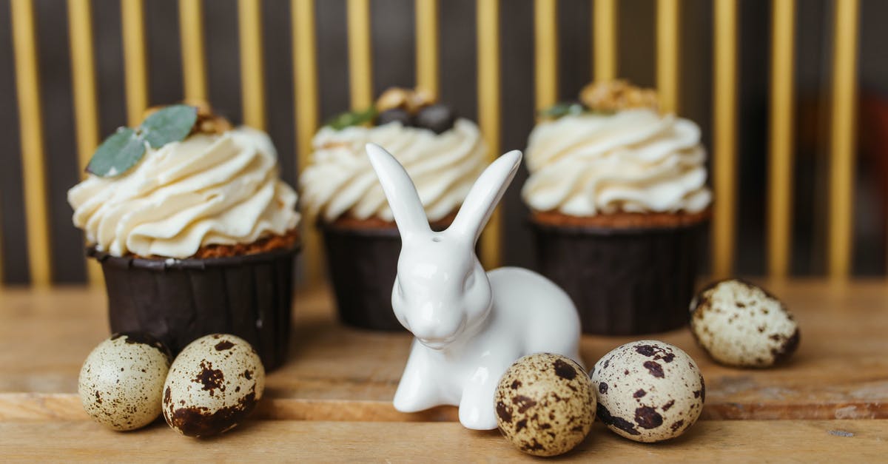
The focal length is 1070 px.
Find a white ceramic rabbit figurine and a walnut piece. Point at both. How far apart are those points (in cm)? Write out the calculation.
White ceramic rabbit figurine: pixel (465, 301), depth ≈ 27.6 cm
Walnut piece: pixel (617, 96), depth ≈ 38.2 cm
Difference across the image ≈ 8.7 cm
Depth difference = 38.2 − 27.6 = 10.6 cm
Straight-line distance = √(difference across the image² + depth difference²) = √(8.7² + 10.6²) = 13.7 cm
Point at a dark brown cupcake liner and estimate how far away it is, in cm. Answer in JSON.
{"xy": [204, 297], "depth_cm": 31.8}
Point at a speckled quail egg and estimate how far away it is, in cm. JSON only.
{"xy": [742, 325], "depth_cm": 31.5}
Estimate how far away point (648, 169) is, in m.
0.360
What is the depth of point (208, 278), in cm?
31.6
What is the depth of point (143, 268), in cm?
31.4
